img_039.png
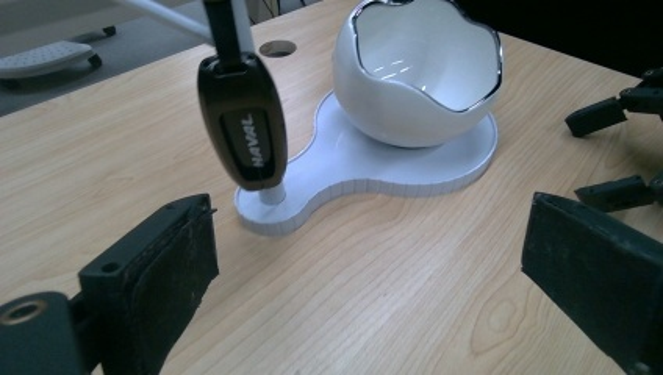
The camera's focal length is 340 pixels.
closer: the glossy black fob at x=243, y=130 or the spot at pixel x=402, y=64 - The glossy black fob at x=243, y=130
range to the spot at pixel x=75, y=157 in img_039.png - 313 millimetres
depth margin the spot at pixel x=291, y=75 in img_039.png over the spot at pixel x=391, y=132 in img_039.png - 148 millimetres
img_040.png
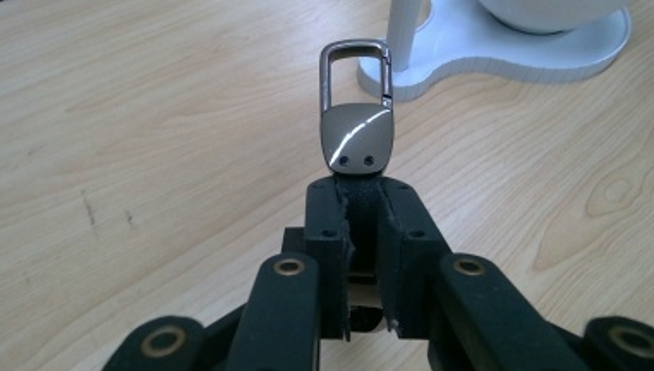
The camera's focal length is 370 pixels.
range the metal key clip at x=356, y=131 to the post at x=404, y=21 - 169 millimetres
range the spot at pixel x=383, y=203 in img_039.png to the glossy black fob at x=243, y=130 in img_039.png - 133 millimetres
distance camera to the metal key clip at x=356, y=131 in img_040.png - 114 millimetres
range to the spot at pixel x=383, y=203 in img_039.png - 269 millimetres
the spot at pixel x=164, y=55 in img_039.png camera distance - 1628 millimetres
